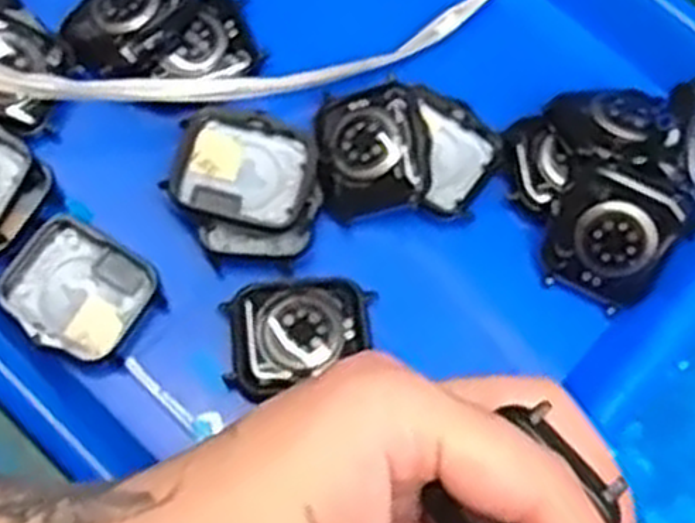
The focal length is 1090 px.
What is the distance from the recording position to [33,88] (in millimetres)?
342

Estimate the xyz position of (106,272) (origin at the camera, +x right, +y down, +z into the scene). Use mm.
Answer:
(-77, 3, 351)

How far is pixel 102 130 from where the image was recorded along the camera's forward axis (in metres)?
0.368

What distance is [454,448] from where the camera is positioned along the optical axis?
235mm

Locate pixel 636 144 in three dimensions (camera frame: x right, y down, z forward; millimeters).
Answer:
(93, -38, 352)

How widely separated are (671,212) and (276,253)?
12.5cm

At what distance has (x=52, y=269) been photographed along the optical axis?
0.348 m

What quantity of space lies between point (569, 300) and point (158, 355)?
13.4 centimetres

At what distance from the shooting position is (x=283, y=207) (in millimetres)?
350

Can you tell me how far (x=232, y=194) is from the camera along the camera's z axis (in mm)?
351

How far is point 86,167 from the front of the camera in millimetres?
365

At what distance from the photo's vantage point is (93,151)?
367mm

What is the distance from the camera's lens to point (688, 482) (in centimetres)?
34.8

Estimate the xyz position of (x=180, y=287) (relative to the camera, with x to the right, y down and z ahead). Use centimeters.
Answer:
(-5.4, 0.8, 35.2)
